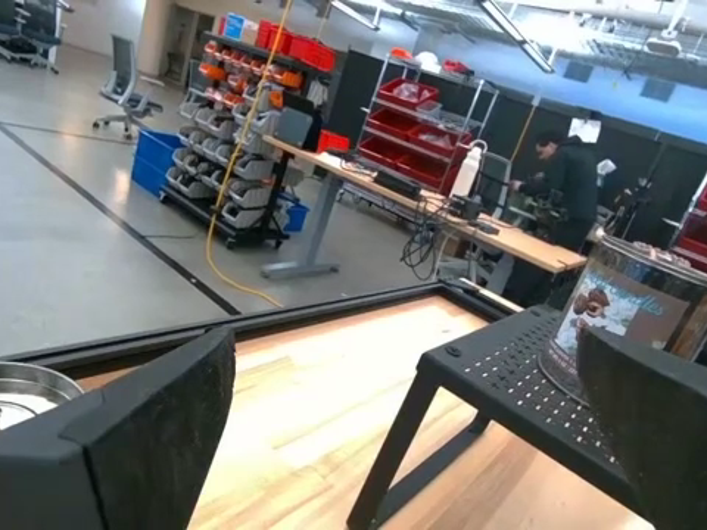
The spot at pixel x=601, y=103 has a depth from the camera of 4.86 m.
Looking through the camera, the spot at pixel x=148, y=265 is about 2.78 m away.
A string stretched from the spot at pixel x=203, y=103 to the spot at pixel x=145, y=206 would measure 0.90 m.
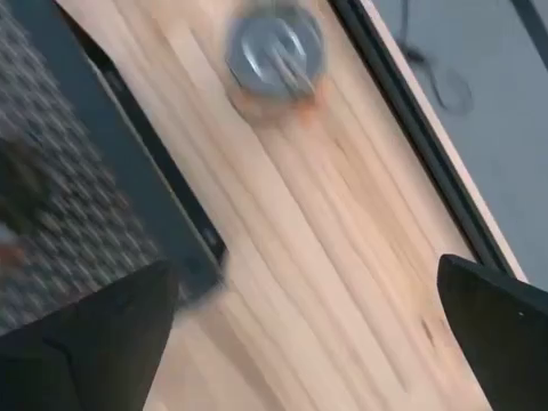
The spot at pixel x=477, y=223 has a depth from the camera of 0.38 m.
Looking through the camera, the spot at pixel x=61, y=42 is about 0.21 m away.
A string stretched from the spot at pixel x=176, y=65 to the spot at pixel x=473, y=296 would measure 0.34 m.
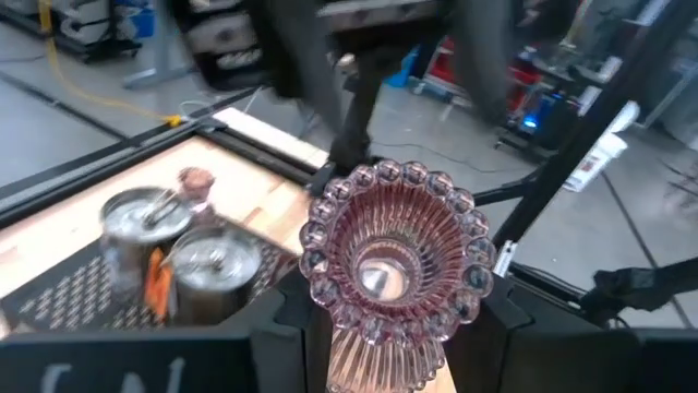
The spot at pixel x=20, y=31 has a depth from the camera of 2.93 m.
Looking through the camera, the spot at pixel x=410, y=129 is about 3.89 m away.
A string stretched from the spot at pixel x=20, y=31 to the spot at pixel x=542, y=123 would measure 5.48 m.
